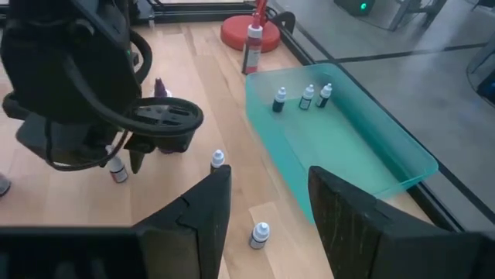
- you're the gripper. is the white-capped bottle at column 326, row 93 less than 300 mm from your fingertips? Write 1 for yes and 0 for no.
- 0
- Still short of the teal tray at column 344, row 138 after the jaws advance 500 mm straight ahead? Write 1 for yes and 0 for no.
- 0
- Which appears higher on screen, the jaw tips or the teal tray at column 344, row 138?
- In the shot, the teal tray at column 344, row 138 appears higher than the jaw tips.
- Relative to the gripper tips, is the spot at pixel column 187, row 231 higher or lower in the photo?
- The spot at pixel column 187, row 231 is lower in the photo.
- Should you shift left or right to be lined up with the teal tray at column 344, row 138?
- Should be right.
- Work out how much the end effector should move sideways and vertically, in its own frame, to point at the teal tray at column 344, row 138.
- Move 159 mm to the right and 97 mm down.
